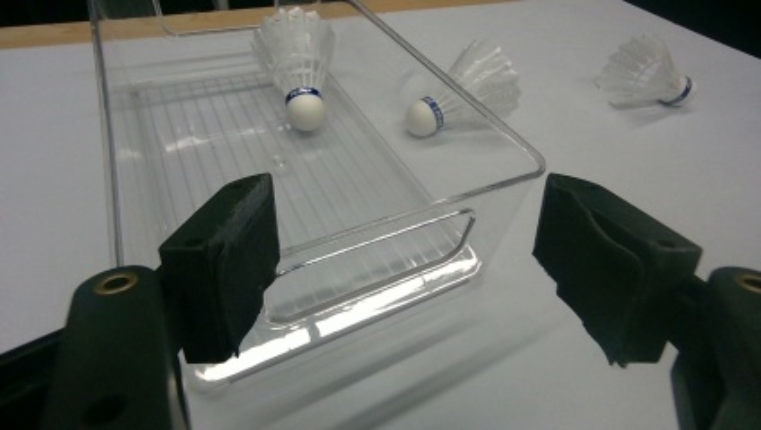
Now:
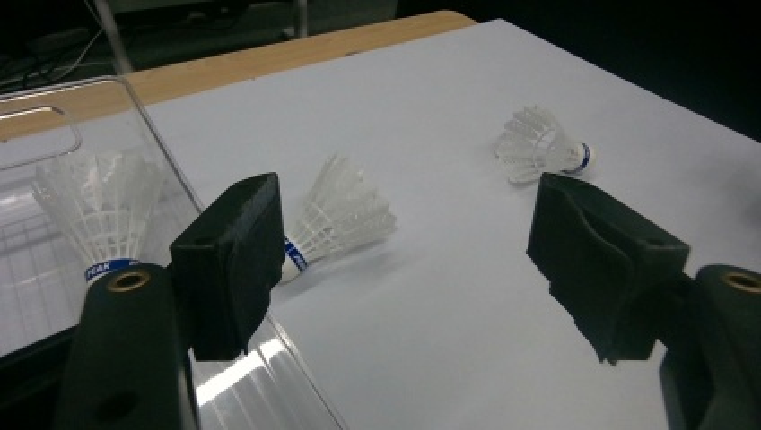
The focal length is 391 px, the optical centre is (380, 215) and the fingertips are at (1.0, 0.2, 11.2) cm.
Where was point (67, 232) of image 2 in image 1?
[271, 72]
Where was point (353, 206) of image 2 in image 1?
[488, 75]
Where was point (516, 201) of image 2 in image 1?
[615, 119]
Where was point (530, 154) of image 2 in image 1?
[630, 86]
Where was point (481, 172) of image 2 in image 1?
[584, 95]
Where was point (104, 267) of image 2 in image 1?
[297, 92]
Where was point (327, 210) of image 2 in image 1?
[466, 79]
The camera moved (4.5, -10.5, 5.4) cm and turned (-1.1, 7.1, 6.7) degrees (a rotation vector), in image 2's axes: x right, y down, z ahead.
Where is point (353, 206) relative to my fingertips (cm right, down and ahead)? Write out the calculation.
Match in image 1: (488, 75)
Lens distortion: small
Without the rotation = (488, 75) rotated by (1.1, -7.1, -6.7) degrees = (421, 61)
Disparity in y = 61 - 206 = -145 px
Pixels from centre = 61 - 215 = -154 px
Depth = (focal length * move down - pixels from centre * move ahead) / disparity = (391 * (-10.5) - (-154) * 5.4) / (-145) = (-4105.5 - (-831.6)) / (-145) = -3273.9 / (-145) = 22.6 cm
Right of the camera = (x - centre x) * depth / focal length = (353 - 380) * 22.6 / 391 = -1.6 cm
Down from the camera = (y - centre y) * depth / focal length = (206 - 215) * 22.6 / 391 = -0.5 cm
Offset = (right, down, depth) - fingertips = (-1.6, -0.5, 22.6) - (1.0, 0.2, 11.2) = (-2.6, -0.7, 11.4) cm
Between the fingers? no
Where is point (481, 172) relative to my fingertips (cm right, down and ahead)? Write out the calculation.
Match in image 1: (584, 95)
Lens distortion: small
Without the rotation = (584, 95) rotated by (1.1, -7.1, -6.7) degrees = (512, 74)
Disparity in y = 74 - 172 = -98 px
Pixels from centre = 74 - 215 = -141 px
Depth = (focal length * move down - pixels from centre * move ahead) / disparity = (391 * (-10.5) - (-141) * 5.4) / (-98) = (-4105.5 - (-761.4)) / (-98) = -3344.1 / (-98) = 34.1 cm
Right of the camera = (x - centre x) * depth / focal length = (481 - 380) * 34.1 / 391 = 8.8 cm
Down from the camera = (y - centre y) * depth / focal length = (172 - 215) * 34.1 / 391 = -3.8 cm
Offset = (right, down, depth) - fingertips = (8.8, -3.8, 34.1) - (1.0, 0.2, 11.2) = (7.8, -4.0, 22.9) cm
Between the fingers? no
